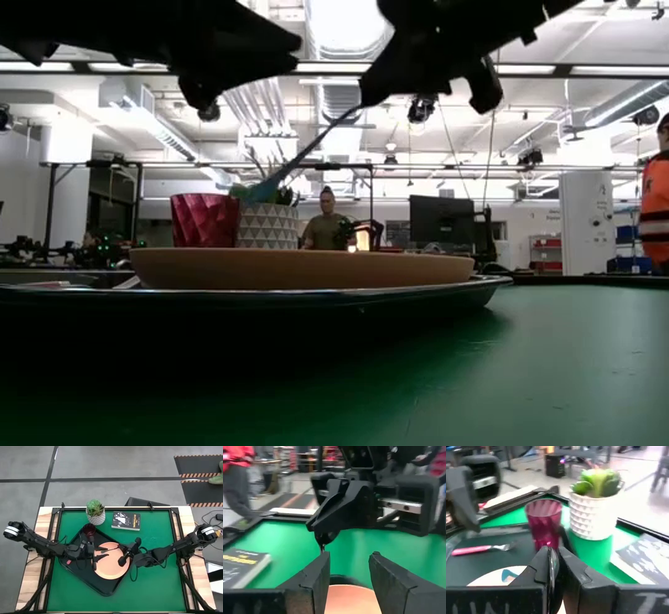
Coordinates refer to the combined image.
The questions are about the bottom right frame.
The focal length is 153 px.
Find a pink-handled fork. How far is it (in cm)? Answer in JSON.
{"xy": [480, 548], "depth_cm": 40.6}
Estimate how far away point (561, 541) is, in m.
0.411
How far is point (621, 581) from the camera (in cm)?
30.3
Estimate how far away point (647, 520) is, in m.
1.842
